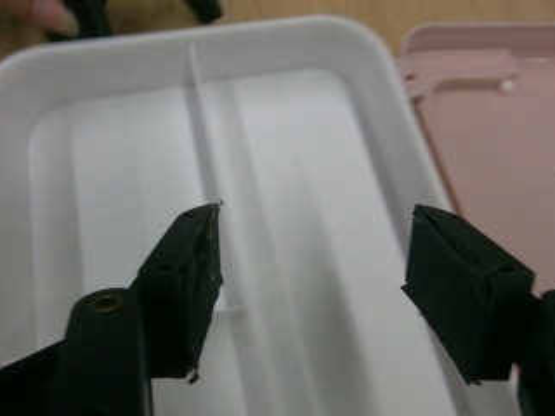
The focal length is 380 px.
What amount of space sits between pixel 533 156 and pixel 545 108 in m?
0.054

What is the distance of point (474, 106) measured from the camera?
318 millimetres

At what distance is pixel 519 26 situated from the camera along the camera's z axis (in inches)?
12.81

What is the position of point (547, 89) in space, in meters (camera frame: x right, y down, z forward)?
(0.240, -0.106, 0.330)

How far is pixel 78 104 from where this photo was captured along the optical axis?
21.5 centimetres

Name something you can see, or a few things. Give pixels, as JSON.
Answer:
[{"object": "thin divider", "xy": [205, 148]}]

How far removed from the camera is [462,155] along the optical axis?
30.0cm

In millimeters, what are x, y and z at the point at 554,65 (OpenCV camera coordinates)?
(255, -132, 341)

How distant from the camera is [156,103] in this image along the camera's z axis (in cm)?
21.8

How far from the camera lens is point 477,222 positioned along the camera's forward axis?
0.917 feet

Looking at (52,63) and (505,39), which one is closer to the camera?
(52,63)

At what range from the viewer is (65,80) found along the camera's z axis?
201 millimetres

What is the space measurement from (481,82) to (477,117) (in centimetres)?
3.5

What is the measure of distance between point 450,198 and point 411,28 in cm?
16.5

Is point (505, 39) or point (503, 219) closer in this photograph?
point (503, 219)

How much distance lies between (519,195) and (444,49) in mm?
143

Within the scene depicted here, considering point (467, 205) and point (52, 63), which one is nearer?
point (52, 63)

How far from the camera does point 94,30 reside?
23.6 cm
